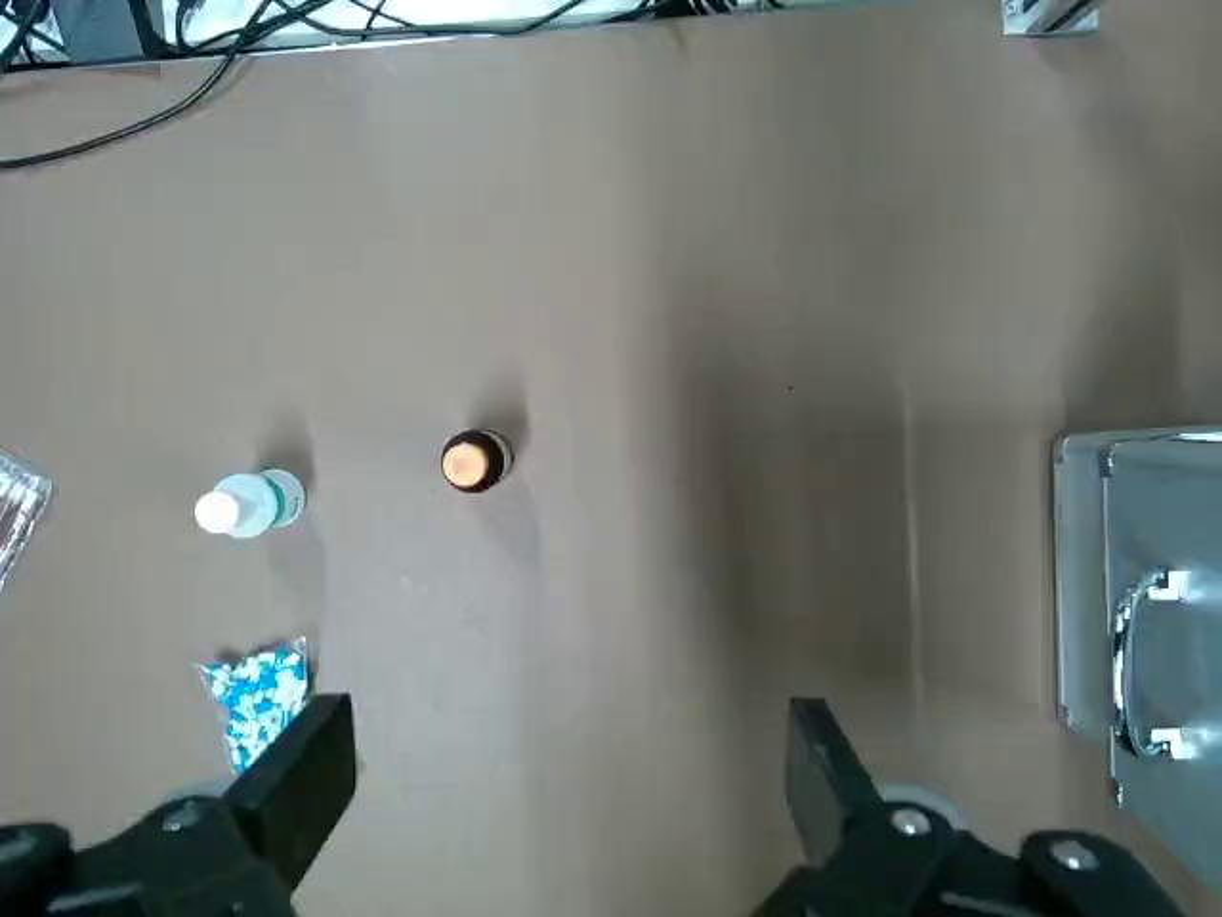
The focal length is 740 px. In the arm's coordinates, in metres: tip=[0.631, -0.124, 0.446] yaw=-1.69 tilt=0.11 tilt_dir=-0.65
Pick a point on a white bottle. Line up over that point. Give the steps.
White bottle: at (249, 505)
Going straight down, the gripper lands at: (584, 511)
Offset right in the picture ≈ -0.233 m
Offset up in the picture ≈ 0.013 m
Picture right, in the arm's axes = (cos(yaw), sin(yaw)) = (cos(-1.69), sin(-1.69)) = (-0.119, -0.993)
Picture up, in the arm's axes = (-sin(yaw), cos(yaw)) = (0.993, -0.119)
Move = offset right · picture right + offset up · picture up = -0.233 · (-0.119, -0.993) + 0.013 · (0.993, -0.119) = (0.041, 0.230) m
New position = tip + move = (0.631, -0.124) + (0.041, 0.230) = (0.672, 0.106) m
Distance to move = √(0.041² + 0.230²) = 0.234 m
Lined up before moving (within 0.02 m)? 0.234 ≥ 0.02, so no
